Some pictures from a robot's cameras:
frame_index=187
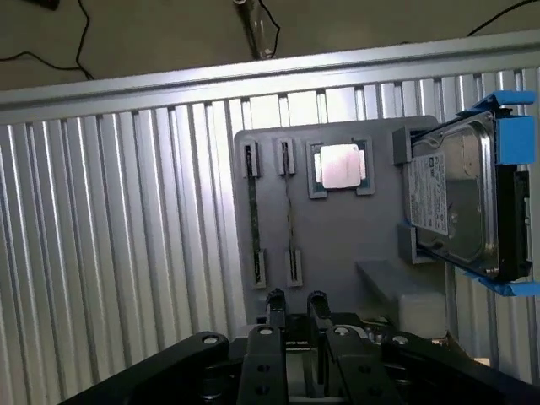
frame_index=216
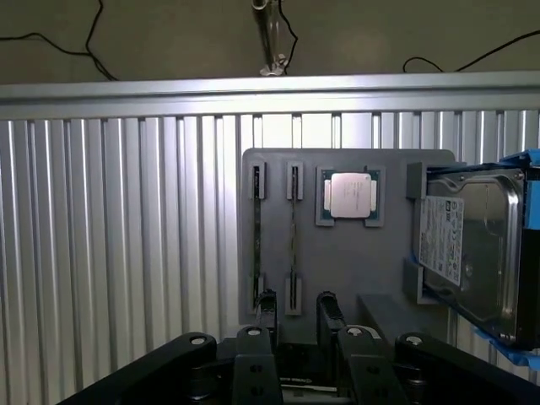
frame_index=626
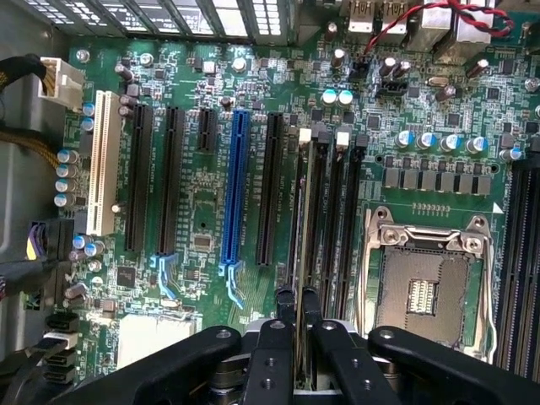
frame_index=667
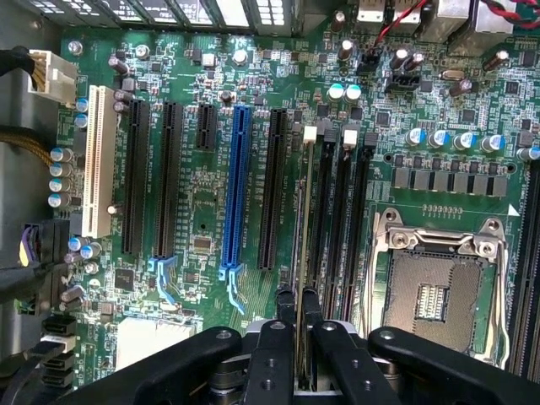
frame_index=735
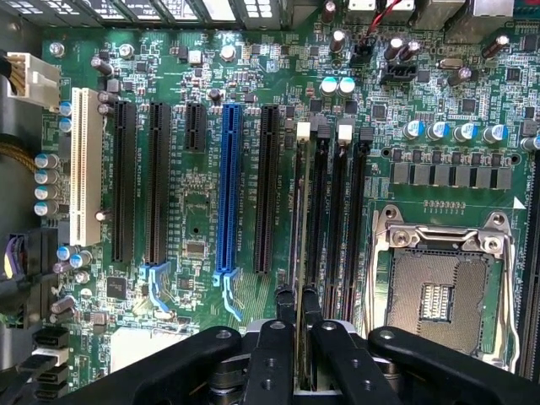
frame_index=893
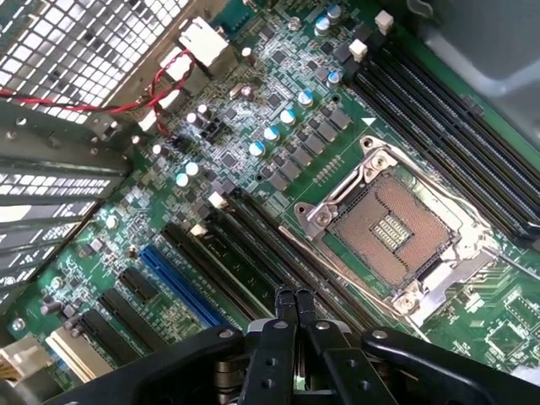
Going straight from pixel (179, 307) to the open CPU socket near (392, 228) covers 14.4 centimeters.
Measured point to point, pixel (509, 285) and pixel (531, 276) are 1.3 centimeters apart.
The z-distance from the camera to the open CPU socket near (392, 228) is 19.8 centimeters.
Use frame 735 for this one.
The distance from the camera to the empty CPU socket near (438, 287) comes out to 17.8 centimeters.
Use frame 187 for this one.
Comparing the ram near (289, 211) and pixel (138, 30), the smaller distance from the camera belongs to the ram near (289, 211).
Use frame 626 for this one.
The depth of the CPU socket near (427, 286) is 19.5 centimeters.
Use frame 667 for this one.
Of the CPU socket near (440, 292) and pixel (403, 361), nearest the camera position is pixel (403, 361).
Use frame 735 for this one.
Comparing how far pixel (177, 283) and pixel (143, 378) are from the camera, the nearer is pixel (143, 378).
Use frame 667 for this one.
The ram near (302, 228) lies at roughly 18.9 centimeters from the camera.
